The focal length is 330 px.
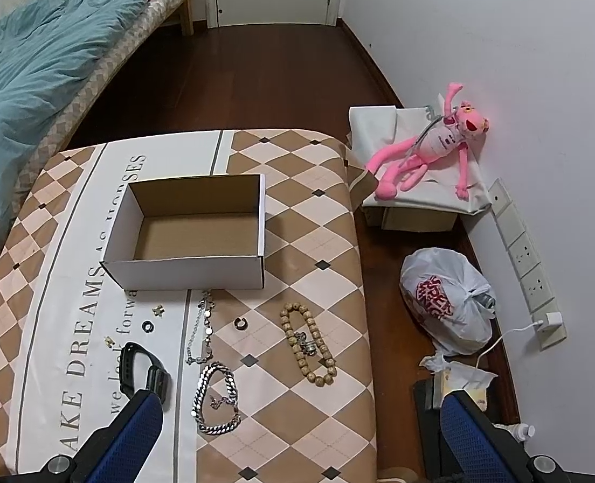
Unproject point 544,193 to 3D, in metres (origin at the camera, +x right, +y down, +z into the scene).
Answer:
(0.546, -0.134, 0.590)

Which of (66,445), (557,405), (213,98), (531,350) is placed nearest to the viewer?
(66,445)

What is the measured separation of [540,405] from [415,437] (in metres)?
0.324

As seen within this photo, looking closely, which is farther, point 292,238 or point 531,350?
point 531,350

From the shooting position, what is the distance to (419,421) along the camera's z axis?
67.3 centimetres

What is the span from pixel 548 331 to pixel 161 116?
1583 millimetres

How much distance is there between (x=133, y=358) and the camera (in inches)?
12.80

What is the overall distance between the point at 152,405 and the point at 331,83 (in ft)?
5.638

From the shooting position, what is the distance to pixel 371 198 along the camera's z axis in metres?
0.829

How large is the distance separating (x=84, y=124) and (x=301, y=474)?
169.2 cm

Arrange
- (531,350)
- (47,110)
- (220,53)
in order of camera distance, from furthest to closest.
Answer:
(220,53) > (531,350) > (47,110)

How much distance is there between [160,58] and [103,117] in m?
0.663

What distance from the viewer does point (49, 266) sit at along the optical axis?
386 mm

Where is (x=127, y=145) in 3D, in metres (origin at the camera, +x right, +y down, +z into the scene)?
(-0.306, -0.186, 0.535)

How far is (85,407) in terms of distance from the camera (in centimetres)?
28.5

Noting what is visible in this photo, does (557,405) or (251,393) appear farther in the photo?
(557,405)

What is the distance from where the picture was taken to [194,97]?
1.429 meters

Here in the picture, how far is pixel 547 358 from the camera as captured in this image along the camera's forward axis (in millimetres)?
561

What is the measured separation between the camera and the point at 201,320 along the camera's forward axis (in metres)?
0.358

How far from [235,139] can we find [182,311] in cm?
31.4

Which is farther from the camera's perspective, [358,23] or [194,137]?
[358,23]

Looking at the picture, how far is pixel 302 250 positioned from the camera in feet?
1.375

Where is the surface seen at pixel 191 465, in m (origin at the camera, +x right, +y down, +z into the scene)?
(-0.109, 0.219, 0.265)
